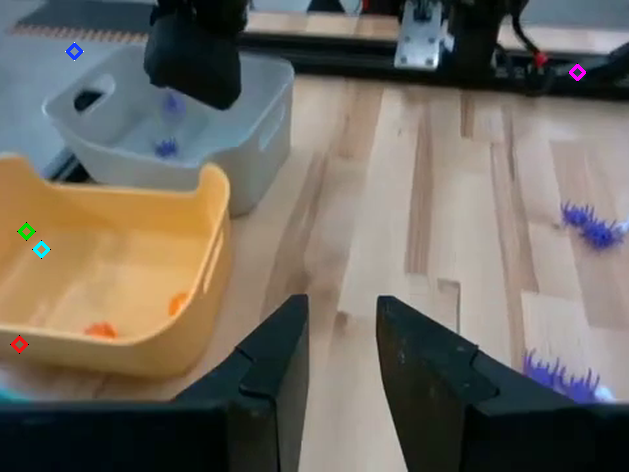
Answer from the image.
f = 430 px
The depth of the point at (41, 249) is 34.7 cm.
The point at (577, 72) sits 46.6 cm from the camera.
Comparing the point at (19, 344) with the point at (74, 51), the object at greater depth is the point at (74, 51).
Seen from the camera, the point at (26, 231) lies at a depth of 34.3 cm.
